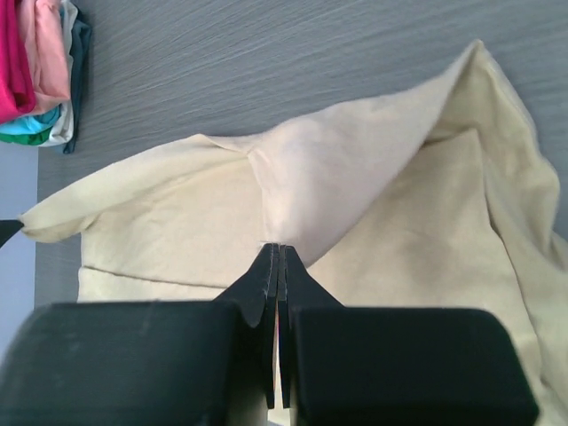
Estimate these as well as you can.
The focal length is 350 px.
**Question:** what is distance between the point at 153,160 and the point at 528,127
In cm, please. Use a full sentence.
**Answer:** Taking depth into account, the point at 153,160 and the point at 528,127 are 35.4 centimeters apart.

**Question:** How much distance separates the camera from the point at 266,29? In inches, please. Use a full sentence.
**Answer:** The estimated depth of the point at 266,29 from the camera is 13.8 inches.

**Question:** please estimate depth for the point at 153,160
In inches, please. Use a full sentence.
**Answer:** The camera sees the point at 153,160 at a depth of 15.6 inches.

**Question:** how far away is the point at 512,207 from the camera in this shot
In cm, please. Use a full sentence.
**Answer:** The point at 512,207 lies at roughly 21.5 centimeters from the camera.

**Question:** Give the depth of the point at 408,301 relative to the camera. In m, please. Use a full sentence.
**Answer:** The estimated depth of the point at 408,301 from the camera is 0.261 meters.

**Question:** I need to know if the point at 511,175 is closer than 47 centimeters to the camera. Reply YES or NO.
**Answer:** YES.

